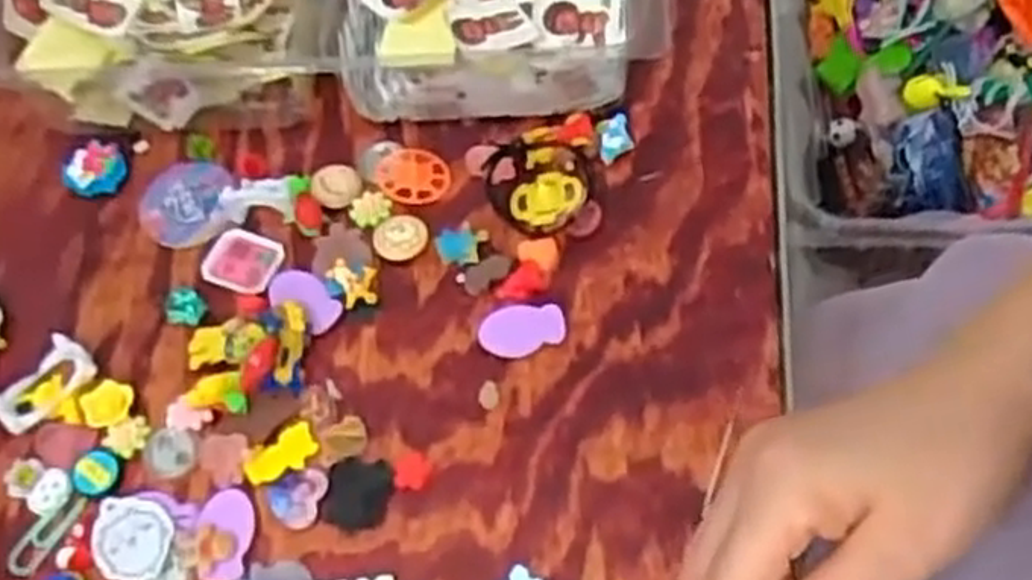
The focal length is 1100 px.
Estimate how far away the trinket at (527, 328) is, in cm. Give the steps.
Edge pixels: (476, 338), (566, 323)
True size: about 3.9 cm
Apparent size = sqrt((566 - 476)^2 + (338 - 323)^2) = 91 px
Depth = focal length * true size / apparent size = 1100 * 3.9 / 91 = 47.1 cm
